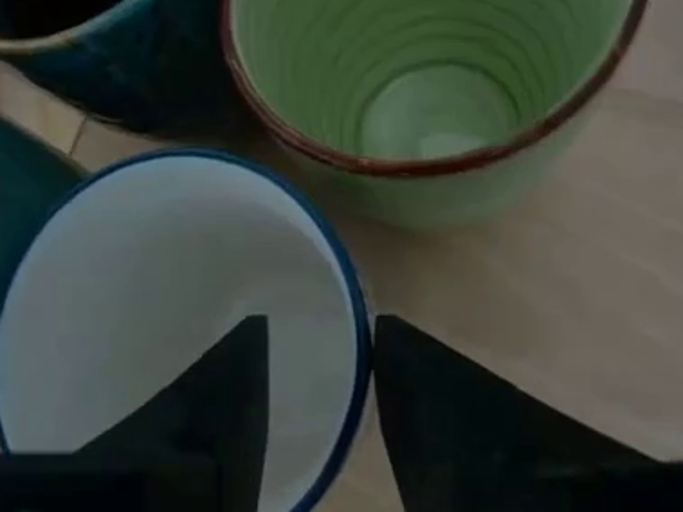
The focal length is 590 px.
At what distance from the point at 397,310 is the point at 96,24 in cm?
13.2

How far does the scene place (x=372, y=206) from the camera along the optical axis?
14.7cm

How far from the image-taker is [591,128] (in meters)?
0.206

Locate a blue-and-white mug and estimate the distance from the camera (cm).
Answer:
[170,301], 14.4 cm

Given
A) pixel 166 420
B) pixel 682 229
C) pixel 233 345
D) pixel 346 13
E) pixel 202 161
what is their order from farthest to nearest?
1. pixel 682 229
2. pixel 346 13
3. pixel 202 161
4. pixel 233 345
5. pixel 166 420

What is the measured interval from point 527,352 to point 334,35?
0.389 ft

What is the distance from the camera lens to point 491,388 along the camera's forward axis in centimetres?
7.9

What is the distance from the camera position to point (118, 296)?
0.444ft

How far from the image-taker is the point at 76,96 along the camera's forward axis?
154 mm

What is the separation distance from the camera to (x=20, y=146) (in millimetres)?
138

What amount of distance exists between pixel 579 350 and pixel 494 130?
0.257 feet

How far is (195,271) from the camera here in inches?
5.57

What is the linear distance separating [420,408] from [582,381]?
13.1cm

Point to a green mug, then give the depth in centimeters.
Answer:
(428, 49), 20.6 centimeters

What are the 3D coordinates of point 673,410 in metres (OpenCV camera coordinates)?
(0.100, 0.047, 0.189)

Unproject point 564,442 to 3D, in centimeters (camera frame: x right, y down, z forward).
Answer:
(2.3, 2.0, 6.5)

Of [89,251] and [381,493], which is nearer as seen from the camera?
[89,251]

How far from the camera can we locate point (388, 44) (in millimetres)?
198

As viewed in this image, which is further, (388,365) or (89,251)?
(89,251)
